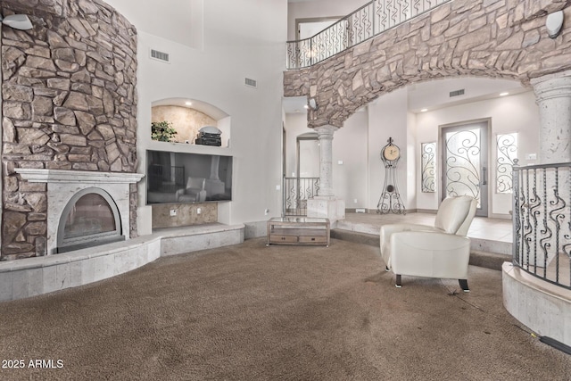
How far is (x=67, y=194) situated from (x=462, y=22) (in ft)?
18.6

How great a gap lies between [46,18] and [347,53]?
462 centimetres

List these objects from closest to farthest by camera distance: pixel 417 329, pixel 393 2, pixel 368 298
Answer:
pixel 417 329 < pixel 368 298 < pixel 393 2

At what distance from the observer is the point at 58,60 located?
10.6 feet

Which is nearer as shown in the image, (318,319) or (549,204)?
(318,319)

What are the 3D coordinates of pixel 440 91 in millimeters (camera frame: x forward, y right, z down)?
(6680, 3891, -2490)

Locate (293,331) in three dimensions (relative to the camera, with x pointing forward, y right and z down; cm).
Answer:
(201, 6, 106)

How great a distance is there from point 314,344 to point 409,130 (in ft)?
22.4

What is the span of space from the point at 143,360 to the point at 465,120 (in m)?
7.82

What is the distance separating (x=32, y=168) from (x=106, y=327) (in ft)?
7.33

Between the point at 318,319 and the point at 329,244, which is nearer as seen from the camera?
the point at 318,319

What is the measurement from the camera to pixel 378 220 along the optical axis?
591 cm

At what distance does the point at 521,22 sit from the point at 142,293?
209 inches

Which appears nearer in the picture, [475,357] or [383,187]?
[475,357]

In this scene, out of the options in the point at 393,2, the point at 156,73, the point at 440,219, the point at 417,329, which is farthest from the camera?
the point at 393,2

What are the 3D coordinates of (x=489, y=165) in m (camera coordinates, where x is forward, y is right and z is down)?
(6.30, 4.84, -0.59)

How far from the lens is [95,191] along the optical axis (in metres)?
3.57

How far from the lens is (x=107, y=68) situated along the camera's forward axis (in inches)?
146

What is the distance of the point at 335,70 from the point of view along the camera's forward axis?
18.0ft

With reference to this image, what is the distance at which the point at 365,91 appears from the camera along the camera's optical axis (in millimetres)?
4961

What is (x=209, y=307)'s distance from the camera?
8.00 ft

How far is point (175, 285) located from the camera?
3008 millimetres

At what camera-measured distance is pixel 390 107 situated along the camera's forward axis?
7305 mm
